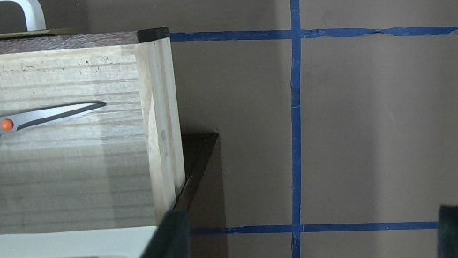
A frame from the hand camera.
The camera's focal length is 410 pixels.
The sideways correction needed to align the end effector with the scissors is 9.5 inches to the left.
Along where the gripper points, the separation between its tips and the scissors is 7.3 inches.
